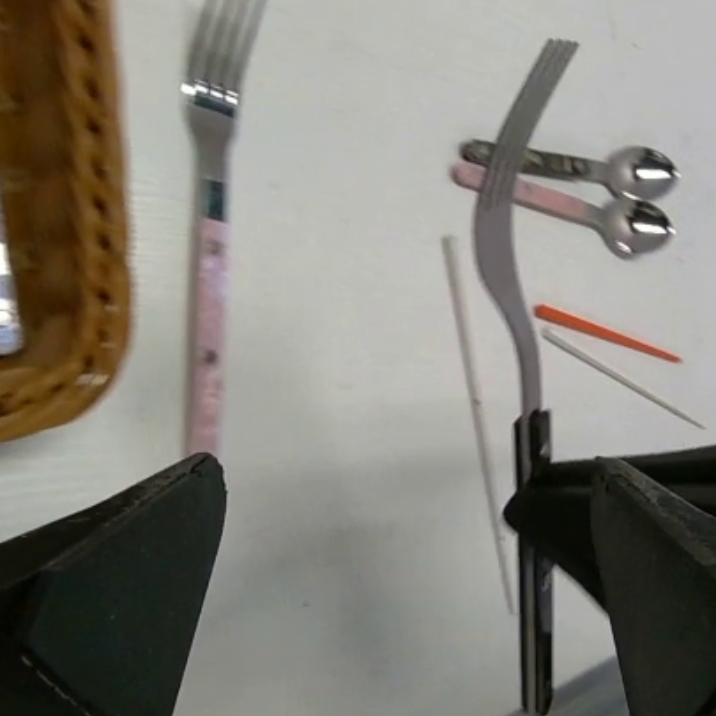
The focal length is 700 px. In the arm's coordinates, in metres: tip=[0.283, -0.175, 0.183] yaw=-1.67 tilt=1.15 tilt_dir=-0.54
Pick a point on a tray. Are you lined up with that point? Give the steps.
Tray: pixel (39, 16)
Spot straight below the gripper: (119, 460)
Gap right in the image ≈ -0.046 m
Gap up in the image ≈ 0.144 m
Image right, in the arm's axes = (cos(yaw), sin(yaw)) = (cos(-1.67), sin(-1.67)) = (-0.099, -0.995)
Image up, in the arm's axes = (-sin(yaw), cos(yaw)) = (0.995, -0.099)
Move = gap right × image right + gap up × image up = -0.046 × (-0.099, -0.995) + 0.144 × (0.995, -0.099) = (0.148, 0.032) m
New position = tip + move = (0.283, -0.175) + (0.148, 0.032) = (0.431, -0.143) m
Distance to move = √(0.148² + 0.032²) = 0.151 m
Lined up (within 0.02 m)? 0.151 ≥ 0.02, so no
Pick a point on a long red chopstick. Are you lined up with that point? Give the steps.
Long red chopstick: pixel (541, 312)
Spot straight below the gripper: (119, 460)
Gap right in the image ≈ 0.259 m
Gap up in the image ≈ 0.094 m
Image right, in the arm's axes = (cos(yaw), sin(yaw)) = (cos(-1.67), sin(-1.67)) = (-0.099, -0.995)
Image up, in the arm's axes = (-sin(yaw), cos(yaw)) = (0.995, -0.099)
Move = gap right × image right + gap up × image up = 0.259 × (-0.099, -0.995) + 0.094 × (0.995, -0.099) = (0.068, -0.267) m
New position = tip + move = (0.283, -0.175) + (0.068, -0.267) = (0.351, -0.442) m
Distance to move = √(0.068² + (-0.267)²) = 0.276 m
Lined up (within 0.02 m)? 0.276 ≥ 0.02, so no
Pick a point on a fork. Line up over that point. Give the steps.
Fork: pixel (232, 15)
Spot straight below the gripper: (119, 460)
Gap right in the image ≈ 0.038 m
Gap up in the image ≈ 0.199 m
Image right, in the arm's axes = (cos(yaw), sin(yaw)) = (cos(-1.67), sin(-1.67)) = (-0.099, -0.995)
Image up, in the arm's axes = (-sin(yaw), cos(yaw)) = (0.995, -0.099)
Move = gap right × image right + gap up × image up = 0.038 × (-0.099, -0.995) + 0.199 × (0.995, -0.099) = (0.194, -0.058) m
New position = tip + move = (0.283, -0.175) + (0.194, -0.058) = (0.477, -0.233) m
Distance to move = √(0.194² + (-0.058)²) = 0.202 m
Already lined up (within 0.02 m)? 0.202 ≥ 0.02, so no
